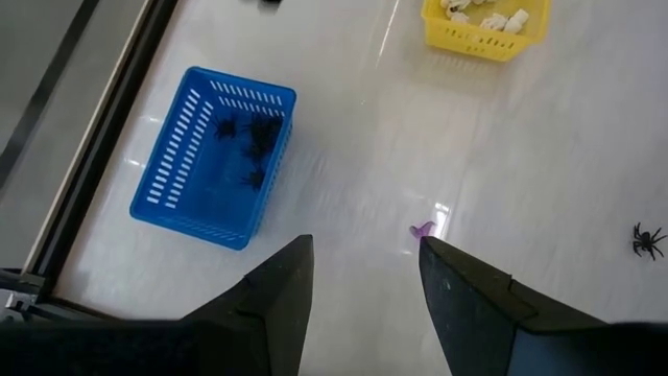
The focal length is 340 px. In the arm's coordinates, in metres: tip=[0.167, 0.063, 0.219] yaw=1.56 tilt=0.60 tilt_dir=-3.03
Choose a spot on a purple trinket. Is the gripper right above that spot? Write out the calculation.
Purple trinket: pixel (420, 229)
Spot straight below the gripper: (367, 267)
Error right in the picture ≈ 0.053 m
Error up in the picture ≈ 0.038 m
Picture right, in the arm's axes = (cos(yaw), sin(yaw)) = (cos(1.56), sin(1.56)) = (0.011, 1.000)
Picture up, in the arm's axes = (-sin(yaw), cos(yaw)) = (-1.000, 0.011)
Move = error right × picture right + error up × picture up = 0.053 × (0.011, 1.000) + 0.038 × (-1.000, 0.011) = (-0.037, 0.053) m
Goal = tip + move = (0.167, 0.063) + (-0.037, 0.053) = (0.130, 0.116) m
Length of the move = √((-0.037)² + 0.053²) = 0.065 m
Lined up (within 0.02 m)? 0.065 ≥ 0.02, so no
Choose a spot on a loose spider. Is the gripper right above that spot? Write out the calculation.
Loose spider: pixel (646, 240)
Spot straight below the gripper: (367, 267)
Error right in the picture ≈ 0.264 m
Error up in the picture ≈ 0.025 m
Picture right, in the arm's axes = (cos(yaw), sin(yaw)) = (cos(1.56), sin(1.56)) = (0.011, 1.000)
Picture up, in the arm's axes = (-sin(yaw), cos(yaw)) = (-1.000, 0.011)
Move = error right × picture right + error up × picture up = 0.264 × (0.011, 1.000) + 0.025 × (-1.000, 0.011) = (-0.022, 0.264) m
Goal = tip + move = (0.167, 0.063) + (-0.022, 0.264) = (0.145, 0.327) m
Length of the move = √((-0.022)² + 0.264²) = 0.265 m
Lined up (within 0.02 m)? 0.265 ≥ 0.02, so no
